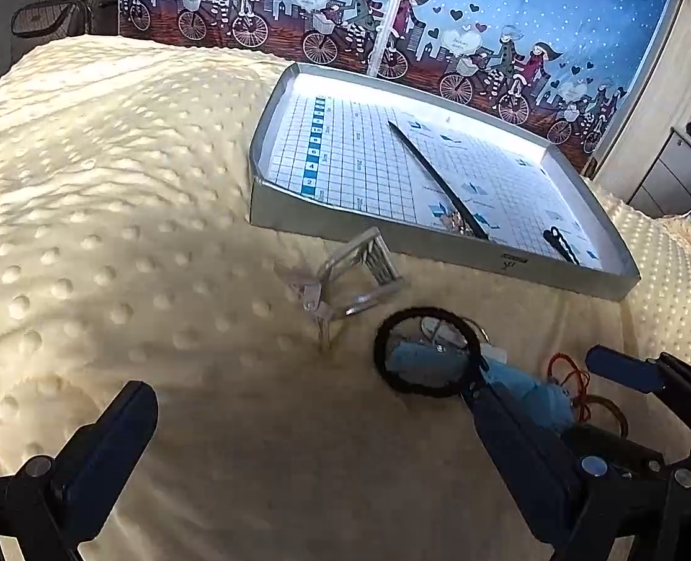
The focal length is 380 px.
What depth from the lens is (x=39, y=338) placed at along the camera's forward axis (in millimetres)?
116

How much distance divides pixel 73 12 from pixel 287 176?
3.576ft

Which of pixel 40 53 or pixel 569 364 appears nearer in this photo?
pixel 569 364

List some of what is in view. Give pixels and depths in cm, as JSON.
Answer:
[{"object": "cream dotted bed", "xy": [87, 230], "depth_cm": 15.8}]

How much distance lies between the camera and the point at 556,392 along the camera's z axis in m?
0.186

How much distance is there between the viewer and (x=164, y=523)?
3.95 inches

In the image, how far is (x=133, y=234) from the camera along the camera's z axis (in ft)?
0.565

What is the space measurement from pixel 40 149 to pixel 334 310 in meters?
0.286

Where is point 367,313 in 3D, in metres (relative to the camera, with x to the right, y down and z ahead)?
(0.012, 0.018, 0.210)

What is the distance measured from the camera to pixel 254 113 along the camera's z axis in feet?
1.020

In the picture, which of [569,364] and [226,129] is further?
[226,129]

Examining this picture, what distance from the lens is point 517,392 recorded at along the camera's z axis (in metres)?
0.195

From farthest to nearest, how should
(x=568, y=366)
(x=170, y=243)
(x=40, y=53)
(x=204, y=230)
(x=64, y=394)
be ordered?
(x=40, y=53)
(x=568, y=366)
(x=204, y=230)
(x=170, y=243)
(x=64, y=394)

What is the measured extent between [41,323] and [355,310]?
0.503 feet

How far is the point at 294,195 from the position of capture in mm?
218

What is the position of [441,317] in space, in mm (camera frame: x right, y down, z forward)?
(53, 20, 207)

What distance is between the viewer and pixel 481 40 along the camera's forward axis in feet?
2.526

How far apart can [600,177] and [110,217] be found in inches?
57.10
